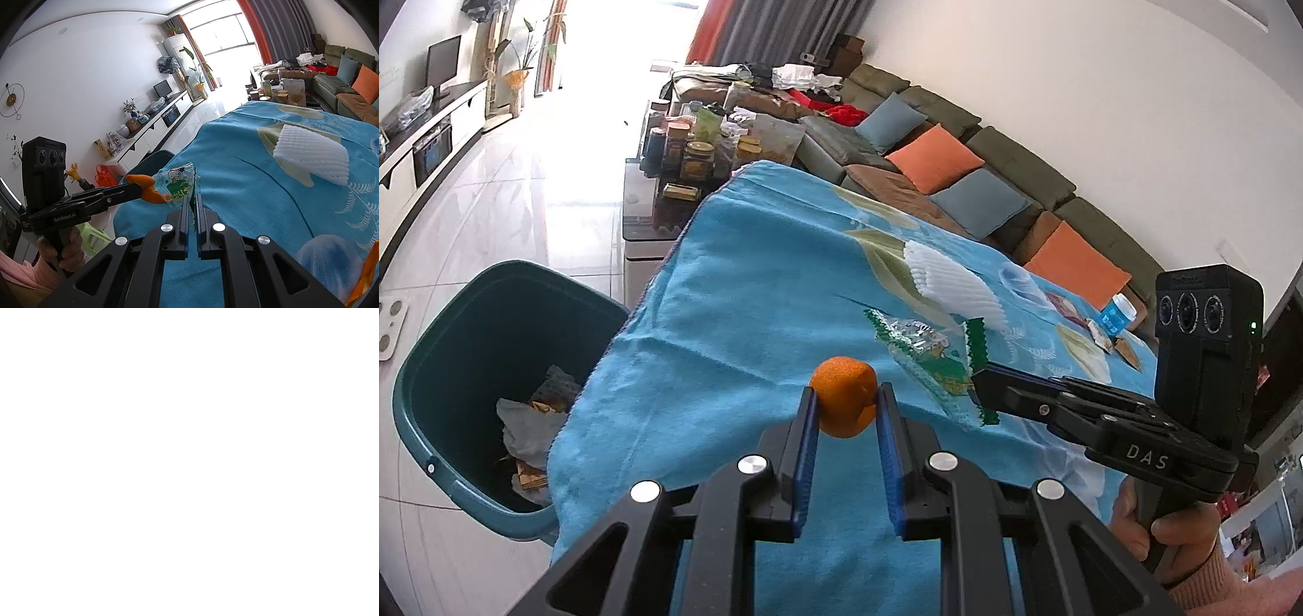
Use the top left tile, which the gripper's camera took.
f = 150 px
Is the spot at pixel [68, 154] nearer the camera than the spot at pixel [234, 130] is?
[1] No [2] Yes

1

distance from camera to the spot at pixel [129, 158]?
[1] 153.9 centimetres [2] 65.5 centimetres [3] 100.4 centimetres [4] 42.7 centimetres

1

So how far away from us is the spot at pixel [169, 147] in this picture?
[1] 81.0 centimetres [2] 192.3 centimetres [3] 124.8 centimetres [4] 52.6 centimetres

2

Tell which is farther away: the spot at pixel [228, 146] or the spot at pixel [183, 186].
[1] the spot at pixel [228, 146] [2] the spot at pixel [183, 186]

1

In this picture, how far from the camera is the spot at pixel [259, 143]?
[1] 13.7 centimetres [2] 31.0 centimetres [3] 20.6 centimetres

3

